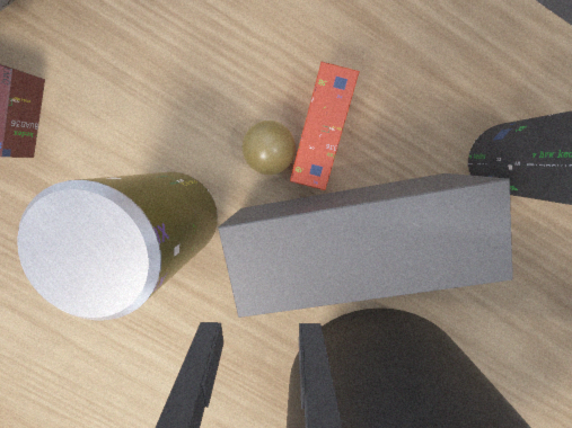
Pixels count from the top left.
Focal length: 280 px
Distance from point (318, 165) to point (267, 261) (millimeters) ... 77 millimeters
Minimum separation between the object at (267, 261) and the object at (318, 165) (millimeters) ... 6 millimeters
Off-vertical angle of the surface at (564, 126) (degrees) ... 0°
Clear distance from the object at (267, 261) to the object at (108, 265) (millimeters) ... 20 millimeters
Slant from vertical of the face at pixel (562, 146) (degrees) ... 0°
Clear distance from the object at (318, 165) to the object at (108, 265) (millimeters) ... 67 millimeters
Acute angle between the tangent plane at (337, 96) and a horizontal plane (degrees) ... 0°
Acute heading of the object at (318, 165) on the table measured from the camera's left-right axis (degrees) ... 76°
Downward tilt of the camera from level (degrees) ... 79°
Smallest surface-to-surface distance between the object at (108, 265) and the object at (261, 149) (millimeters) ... 43 millimeters
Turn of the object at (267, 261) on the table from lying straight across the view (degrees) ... 10°
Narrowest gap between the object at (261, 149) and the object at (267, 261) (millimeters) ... 24 millimeters
